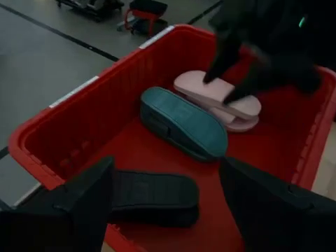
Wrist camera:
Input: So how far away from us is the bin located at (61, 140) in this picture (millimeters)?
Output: 457 millimeters
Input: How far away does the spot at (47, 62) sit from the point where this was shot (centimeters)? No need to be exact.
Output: 236 centimeters
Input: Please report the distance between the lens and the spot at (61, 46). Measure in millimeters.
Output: 2577 millimeters
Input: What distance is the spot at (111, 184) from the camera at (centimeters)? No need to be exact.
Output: 9 centimeters
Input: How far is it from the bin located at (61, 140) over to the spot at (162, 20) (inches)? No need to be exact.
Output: 105 inches
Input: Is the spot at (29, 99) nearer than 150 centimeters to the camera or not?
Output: nope
